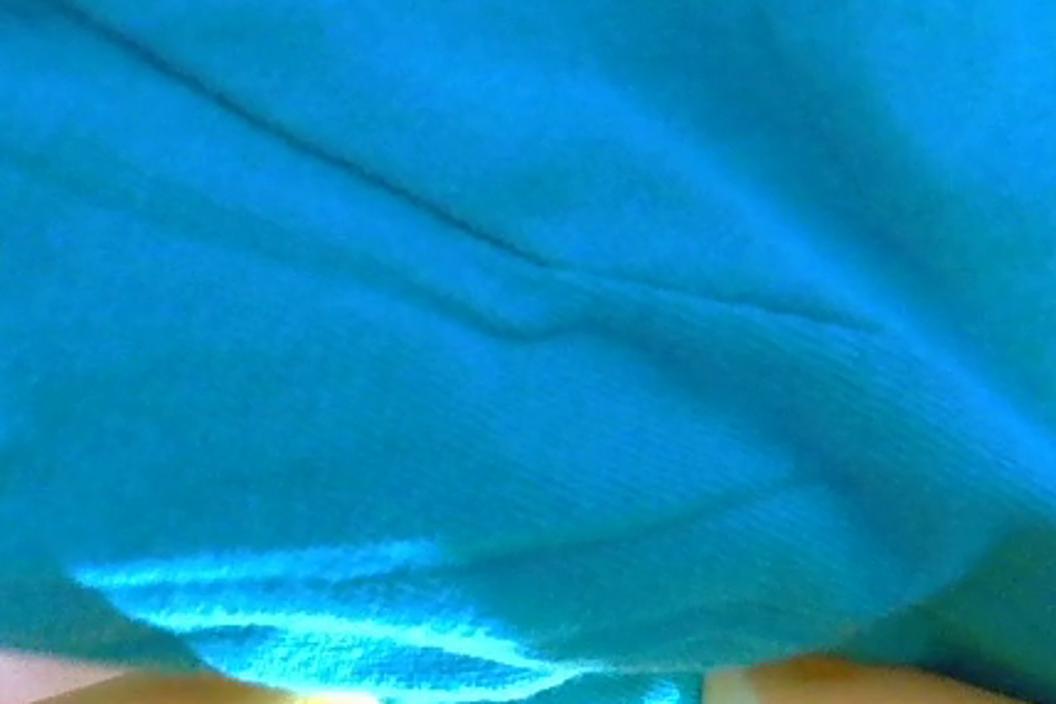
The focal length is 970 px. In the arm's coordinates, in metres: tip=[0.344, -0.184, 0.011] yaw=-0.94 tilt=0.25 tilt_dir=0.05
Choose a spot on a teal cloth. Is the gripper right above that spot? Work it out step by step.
Teal cloth: pixel (518, 205)
Spot straight below the gripper: (525, 604)
Error right in the image ≈ -0.002 m
Error up in the image ≈ 0.043 m
Image right, in the arm's axes = (cos(yaw), sin(yaw)) = (cos(-0.94), sin(-0.94)) = (0.590, -0.808)
Image up, in the arm's axes = (-sin(yaw), cos(yaw)) = (0.808, 0.590)
Move = error right × image right + error up × image up = -0.002 × (0.590, -0.808) + 0.043 × (0.808, 0.590) = (0.034, 0.027) m
Goal = tip + move = (0.344, -0.184) + (0.034, 0.027) = (0.378, -0.157) m
Length of the move = √(0.034² + 0.027²) = 0.043 m
Lined up (within 0.02 m)? 0.043 ≥ 0.02, so no
